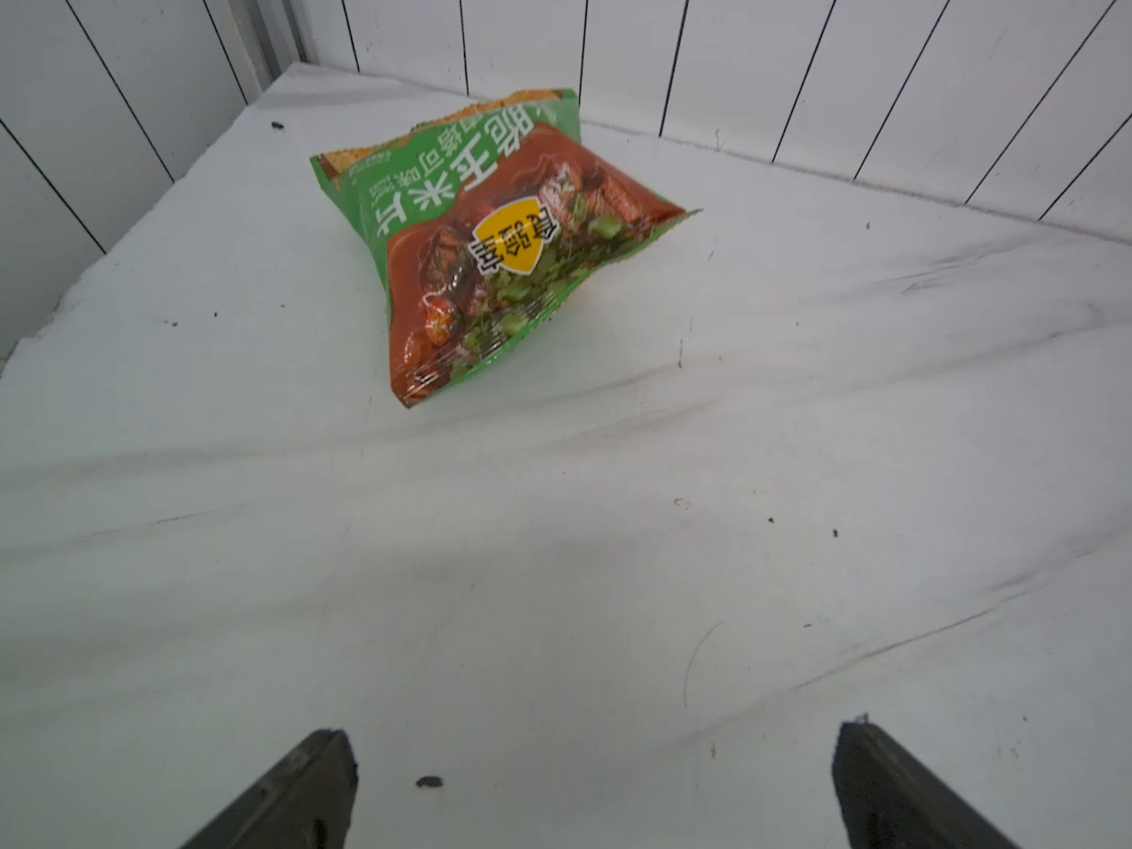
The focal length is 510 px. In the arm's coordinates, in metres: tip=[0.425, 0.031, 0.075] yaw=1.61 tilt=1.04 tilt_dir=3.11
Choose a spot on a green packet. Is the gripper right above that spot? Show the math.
Green packet: pixel (486, 209)
Spot straight below the gripper: (546, 763)
Gap right in the image ≈ -0.029 m
Gap up in the image ≈ 0.152 m
Image right, in the arm's axes = (cos(yaw), sin(yaw)) = (cos(1.61), sin(1.61)) = (-0.039, 0.999)
Image up, in the arm's axes = (-sin(yaw), cos(yaw)) = (-0.999, -0.039)
Move = gap right × image right + gap up × image up = -0.029 × (-0.039, 0.999) + 0.152 × (-0.999, -0.039) = (-0.151, -0.035) m
Goal = tip + move = (0.425, 0.031) + (-0.151, -0.035) = (0.274, -0.004) m
Distance to move = √((-0.151)² + (-0.035)²) = 0.155 m
Lined up (within 0.02 m)? 0.155 ≥ 0.02, so no
